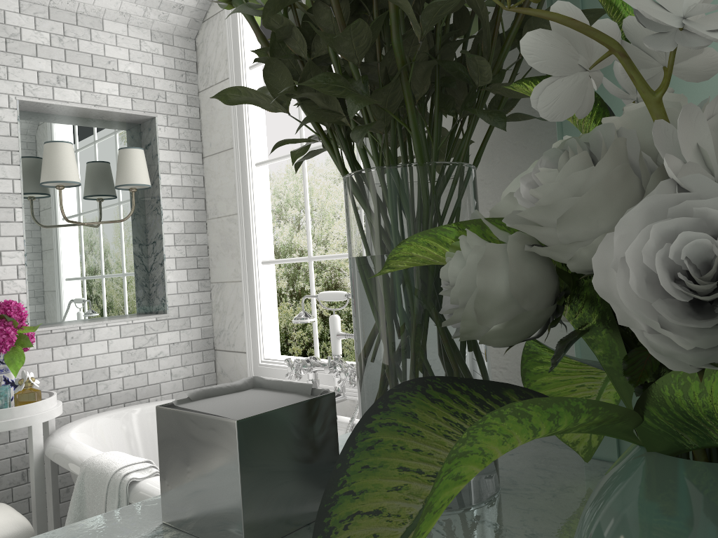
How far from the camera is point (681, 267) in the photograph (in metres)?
0.29

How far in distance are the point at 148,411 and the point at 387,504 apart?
114 inches

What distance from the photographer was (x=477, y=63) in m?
0.51

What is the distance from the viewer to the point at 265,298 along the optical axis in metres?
3.27

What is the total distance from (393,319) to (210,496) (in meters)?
0.21

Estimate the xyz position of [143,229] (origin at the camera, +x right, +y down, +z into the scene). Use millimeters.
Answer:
(-1223, -76, 3523)

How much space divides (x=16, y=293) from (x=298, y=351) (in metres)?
8.48

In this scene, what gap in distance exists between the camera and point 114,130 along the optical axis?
345cm

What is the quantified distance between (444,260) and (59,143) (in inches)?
117

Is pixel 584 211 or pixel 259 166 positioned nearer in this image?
pixel 584 211

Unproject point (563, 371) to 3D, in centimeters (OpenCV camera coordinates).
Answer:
(18, 11, 55)

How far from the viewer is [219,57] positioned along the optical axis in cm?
346

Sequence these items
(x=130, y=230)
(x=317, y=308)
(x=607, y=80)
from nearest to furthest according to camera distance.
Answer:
(x=607, y=80), (x=130, y=230), (x=317, y=308)

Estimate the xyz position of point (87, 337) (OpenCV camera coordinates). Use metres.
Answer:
(-1.35, 0.47, 3.08)

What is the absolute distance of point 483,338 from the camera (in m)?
0.37

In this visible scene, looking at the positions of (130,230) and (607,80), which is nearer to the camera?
(607,80)

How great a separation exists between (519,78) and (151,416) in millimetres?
2695

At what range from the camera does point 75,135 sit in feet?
10.8

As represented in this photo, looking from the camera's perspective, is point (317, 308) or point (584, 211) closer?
point (584, 211)

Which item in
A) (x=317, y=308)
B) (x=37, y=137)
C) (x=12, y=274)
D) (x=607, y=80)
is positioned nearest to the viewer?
(x=607, y=80)

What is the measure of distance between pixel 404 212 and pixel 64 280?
3.09m

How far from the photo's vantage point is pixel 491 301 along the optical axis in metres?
0.35

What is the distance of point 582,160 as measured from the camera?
0.34 meters
